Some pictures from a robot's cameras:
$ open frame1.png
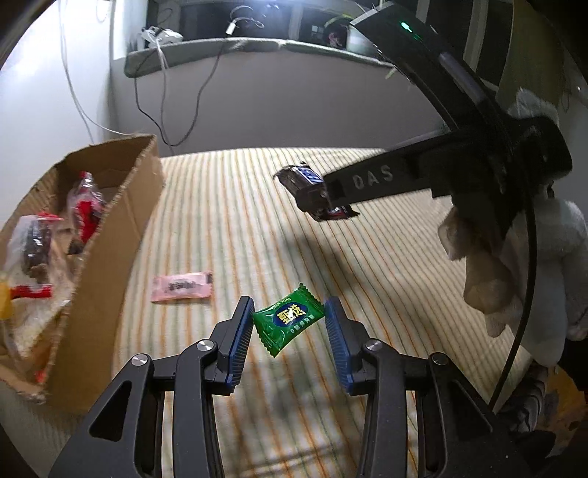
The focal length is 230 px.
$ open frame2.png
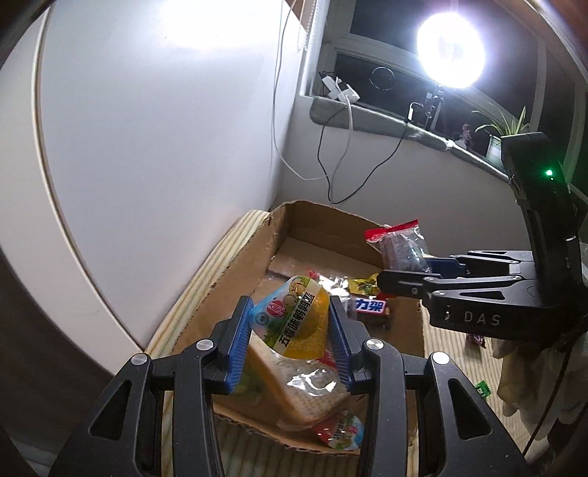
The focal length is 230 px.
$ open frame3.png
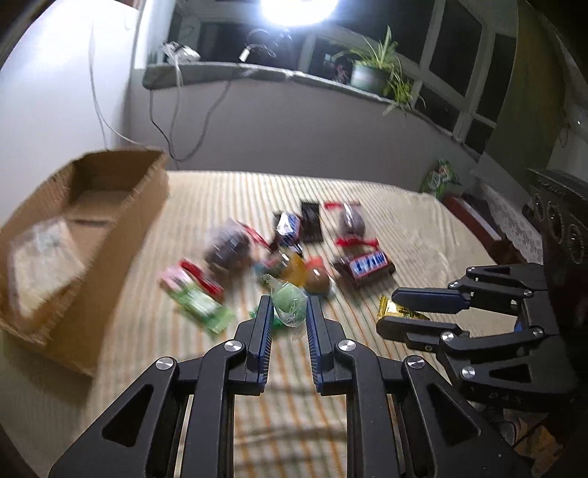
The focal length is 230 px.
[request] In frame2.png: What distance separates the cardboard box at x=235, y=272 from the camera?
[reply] roughly 7.7 inches
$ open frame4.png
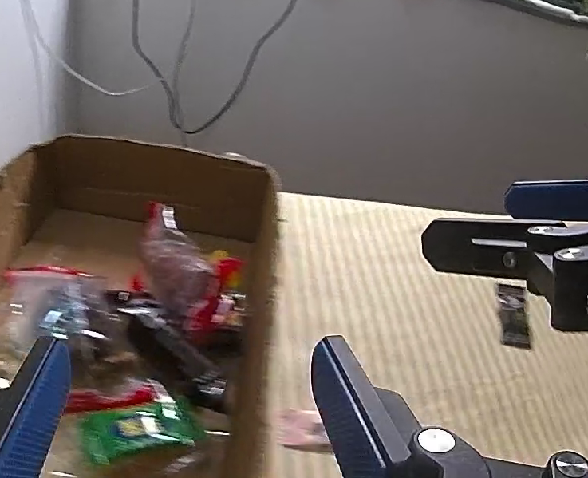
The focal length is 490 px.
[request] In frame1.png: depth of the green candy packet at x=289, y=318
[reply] roughly 4.4 inches
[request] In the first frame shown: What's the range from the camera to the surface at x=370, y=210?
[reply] roughly 9.7 inches
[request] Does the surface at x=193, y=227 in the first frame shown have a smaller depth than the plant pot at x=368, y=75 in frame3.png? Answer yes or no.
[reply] yes
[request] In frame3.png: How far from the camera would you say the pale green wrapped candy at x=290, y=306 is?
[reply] roughly 4.9 inches
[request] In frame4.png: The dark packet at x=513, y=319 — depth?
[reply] roughly 13.5 inches
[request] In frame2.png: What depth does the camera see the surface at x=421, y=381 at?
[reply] roughly 2.4 inches
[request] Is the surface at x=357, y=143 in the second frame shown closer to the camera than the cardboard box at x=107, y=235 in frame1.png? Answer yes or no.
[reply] no
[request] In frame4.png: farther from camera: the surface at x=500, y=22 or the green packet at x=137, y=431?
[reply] the surface at x=500, y=22
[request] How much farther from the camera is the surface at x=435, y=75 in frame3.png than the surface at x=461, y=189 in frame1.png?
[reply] 41.6 inches
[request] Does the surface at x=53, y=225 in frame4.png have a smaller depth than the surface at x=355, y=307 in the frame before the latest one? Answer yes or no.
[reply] no
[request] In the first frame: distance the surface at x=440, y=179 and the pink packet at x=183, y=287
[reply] roughly 6.5 inches
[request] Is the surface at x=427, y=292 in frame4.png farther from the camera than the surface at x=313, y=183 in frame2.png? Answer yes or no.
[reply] no
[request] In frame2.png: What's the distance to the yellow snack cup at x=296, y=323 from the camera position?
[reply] roughly 4.2 inches
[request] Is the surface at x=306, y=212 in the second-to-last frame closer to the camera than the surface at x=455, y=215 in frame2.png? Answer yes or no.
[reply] yes
